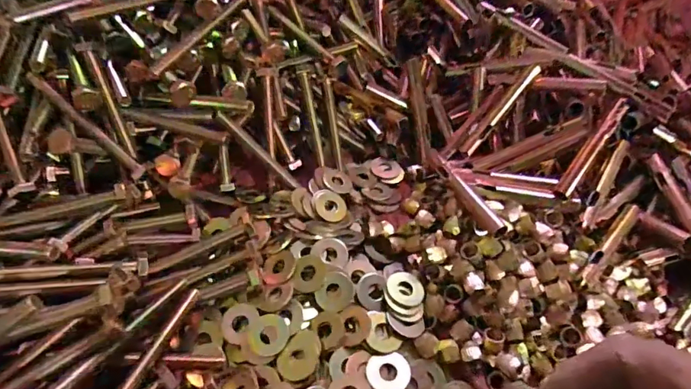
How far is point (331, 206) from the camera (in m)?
0.339
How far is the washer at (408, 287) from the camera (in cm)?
29.1
